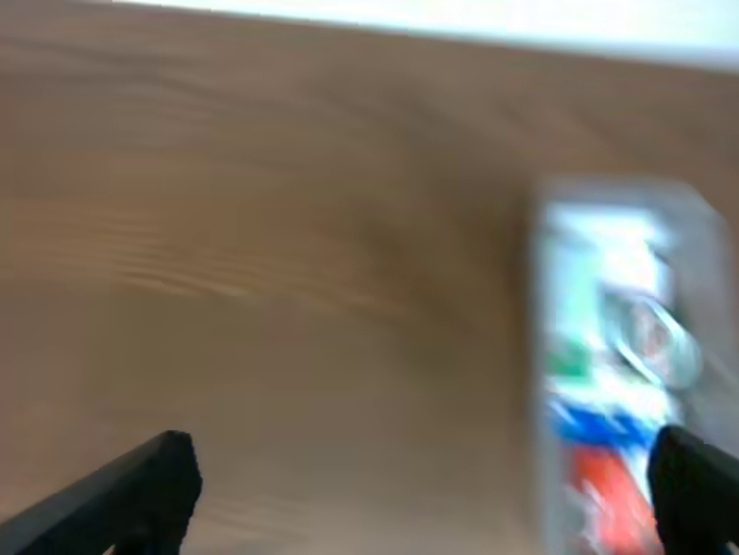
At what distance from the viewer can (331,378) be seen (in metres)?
0.425

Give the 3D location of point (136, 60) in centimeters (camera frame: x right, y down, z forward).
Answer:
(-25.3, -23.7, 56.6)

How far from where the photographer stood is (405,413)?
0.411 m

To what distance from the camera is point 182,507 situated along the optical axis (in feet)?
0.306

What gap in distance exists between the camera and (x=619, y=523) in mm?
344

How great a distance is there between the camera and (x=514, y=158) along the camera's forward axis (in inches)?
19.76

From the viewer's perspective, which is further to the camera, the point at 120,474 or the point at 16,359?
the point at 16,359

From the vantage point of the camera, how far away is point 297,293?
0.455 m

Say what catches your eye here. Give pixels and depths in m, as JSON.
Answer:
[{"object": "container", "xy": [624, 196], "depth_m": 0.390}]

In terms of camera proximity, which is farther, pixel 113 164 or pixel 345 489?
pixel 113 164

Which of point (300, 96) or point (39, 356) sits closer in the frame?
point (39, 356)

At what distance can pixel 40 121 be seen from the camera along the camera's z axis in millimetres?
538

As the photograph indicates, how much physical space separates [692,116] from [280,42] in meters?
0.463

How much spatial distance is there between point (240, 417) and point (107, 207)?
24.5 cm

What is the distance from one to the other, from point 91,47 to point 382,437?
52.6 centimetres

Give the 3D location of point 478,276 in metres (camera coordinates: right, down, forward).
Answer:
(0.100, -0.001, 0.454)

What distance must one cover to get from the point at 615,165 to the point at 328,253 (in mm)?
306

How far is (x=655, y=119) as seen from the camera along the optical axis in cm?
51.5
